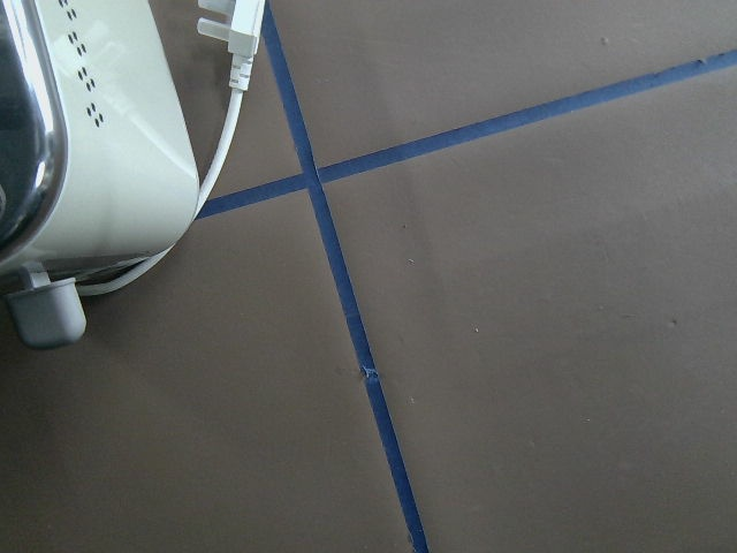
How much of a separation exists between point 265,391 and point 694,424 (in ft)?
0.947

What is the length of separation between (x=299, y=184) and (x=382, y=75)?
0.087 meters

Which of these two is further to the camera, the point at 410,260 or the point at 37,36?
the point at 410,260

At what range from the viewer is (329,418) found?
0.354 m

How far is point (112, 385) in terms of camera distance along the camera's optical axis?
1.146ft

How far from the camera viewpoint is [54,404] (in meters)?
0.349

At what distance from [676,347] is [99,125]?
358mm

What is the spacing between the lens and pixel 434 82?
0.340m

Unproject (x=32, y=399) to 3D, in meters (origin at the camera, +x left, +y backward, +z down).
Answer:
(0.219, -0.348, 0.078)

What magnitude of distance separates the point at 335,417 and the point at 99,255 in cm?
18.3

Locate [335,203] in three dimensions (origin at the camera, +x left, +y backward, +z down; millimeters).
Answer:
(21, -345, -49)

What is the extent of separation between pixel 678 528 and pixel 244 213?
0.361 meters

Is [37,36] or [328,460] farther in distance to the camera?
[328,460]

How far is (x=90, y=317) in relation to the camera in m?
0.346

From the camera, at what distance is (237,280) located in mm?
347

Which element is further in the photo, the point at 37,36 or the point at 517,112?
the point at 517,112

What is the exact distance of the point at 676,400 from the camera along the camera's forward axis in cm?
35.8

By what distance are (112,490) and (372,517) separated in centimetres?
17.4

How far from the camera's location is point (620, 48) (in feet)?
1.119

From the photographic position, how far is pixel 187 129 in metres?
0.337

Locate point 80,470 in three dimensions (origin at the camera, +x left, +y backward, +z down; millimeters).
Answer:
(191, -352, 126)
